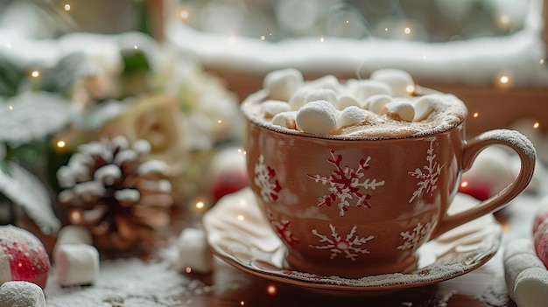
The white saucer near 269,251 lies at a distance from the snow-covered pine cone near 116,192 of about 9 centimeters.
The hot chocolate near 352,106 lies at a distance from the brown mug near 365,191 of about 4 centimeters.
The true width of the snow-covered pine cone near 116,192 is 6 centimeters.
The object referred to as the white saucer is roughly 14 centimeters long.
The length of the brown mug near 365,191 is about 12 centimeters.
